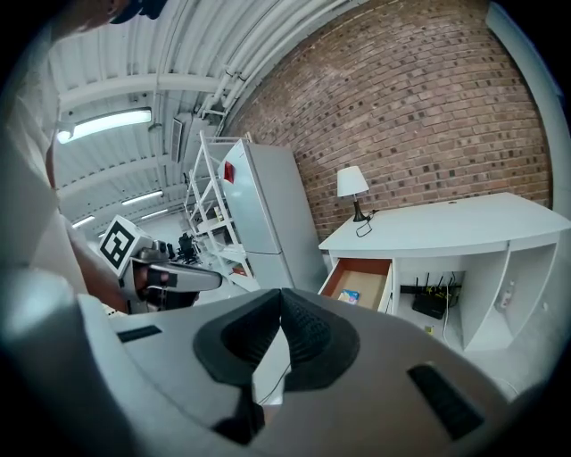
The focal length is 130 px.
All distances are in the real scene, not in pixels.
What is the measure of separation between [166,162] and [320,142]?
336.9cm

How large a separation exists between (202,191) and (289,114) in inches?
117.68

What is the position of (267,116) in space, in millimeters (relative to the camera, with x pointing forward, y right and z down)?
(1319, -182, -1258)

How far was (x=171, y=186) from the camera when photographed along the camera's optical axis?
3.785 meters

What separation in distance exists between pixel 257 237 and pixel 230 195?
0.445 meters

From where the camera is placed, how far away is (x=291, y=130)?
3.930ft

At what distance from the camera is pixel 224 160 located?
102.5 cm

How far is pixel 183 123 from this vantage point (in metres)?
1.442

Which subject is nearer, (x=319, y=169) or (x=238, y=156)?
(x=238, y=156)

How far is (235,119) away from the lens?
1712 millimetres

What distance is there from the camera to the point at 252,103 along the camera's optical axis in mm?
1387

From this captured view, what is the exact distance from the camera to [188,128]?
1.607 meters

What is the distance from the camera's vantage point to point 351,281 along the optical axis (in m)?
0.671

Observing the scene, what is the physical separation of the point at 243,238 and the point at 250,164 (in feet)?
2.205

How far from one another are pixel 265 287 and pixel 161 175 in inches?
162.29

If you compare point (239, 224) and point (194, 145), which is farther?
point (194, 145)

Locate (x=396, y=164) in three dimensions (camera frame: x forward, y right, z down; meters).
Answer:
(0.728, 0.788, -0.417)

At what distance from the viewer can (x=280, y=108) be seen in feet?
3.833

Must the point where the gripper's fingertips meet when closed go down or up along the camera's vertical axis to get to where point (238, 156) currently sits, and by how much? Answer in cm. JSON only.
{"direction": "up", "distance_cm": 54.1}

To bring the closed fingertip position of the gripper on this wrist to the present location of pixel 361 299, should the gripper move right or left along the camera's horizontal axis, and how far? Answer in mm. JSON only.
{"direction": "right", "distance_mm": 386}

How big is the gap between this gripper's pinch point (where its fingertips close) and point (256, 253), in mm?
1090

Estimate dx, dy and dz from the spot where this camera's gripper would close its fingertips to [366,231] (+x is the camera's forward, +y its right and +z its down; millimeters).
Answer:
(541, 448, -16)

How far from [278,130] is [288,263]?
1.354 metres

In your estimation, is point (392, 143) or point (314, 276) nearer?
point (392, 143)

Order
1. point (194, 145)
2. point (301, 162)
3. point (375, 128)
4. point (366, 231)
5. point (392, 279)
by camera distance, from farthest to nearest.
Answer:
point (194, 145)
point (301, 162)
point (375, 128)
point (366, 231)
point (392, 279)

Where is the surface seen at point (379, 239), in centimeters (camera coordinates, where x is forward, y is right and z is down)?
(51.5, 42.3, 6.6)

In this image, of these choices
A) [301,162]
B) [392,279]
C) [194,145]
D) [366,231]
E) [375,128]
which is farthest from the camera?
[194,145]
